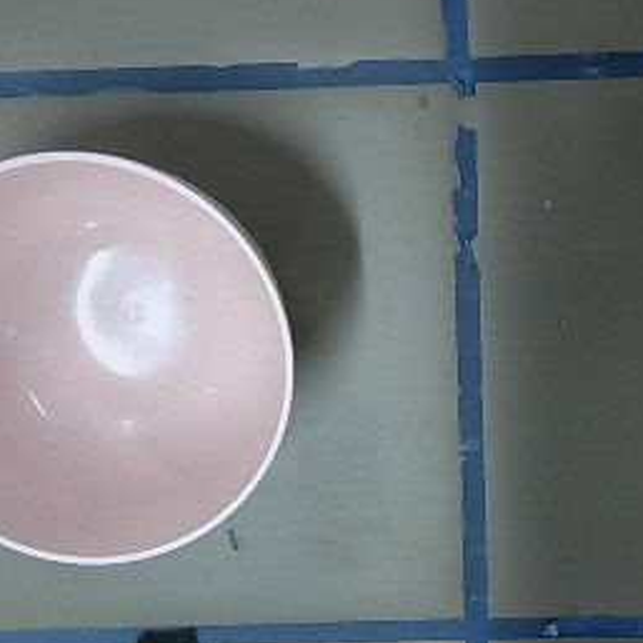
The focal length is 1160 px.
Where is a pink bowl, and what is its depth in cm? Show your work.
Position in the image: (78, 339)
Edge pixels: (80, 153), (80, 561)
Size in pixels = 561 − 153 = 408 px
True size ≈ 14.7 cm
Distance from the camera = focal length × true size ÷ size in pixels = 1160 × 14.7 ÷ 408 = 41.8 cm
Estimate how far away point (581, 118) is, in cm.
45.3
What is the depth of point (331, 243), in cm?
46.5
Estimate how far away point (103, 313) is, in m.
0.461
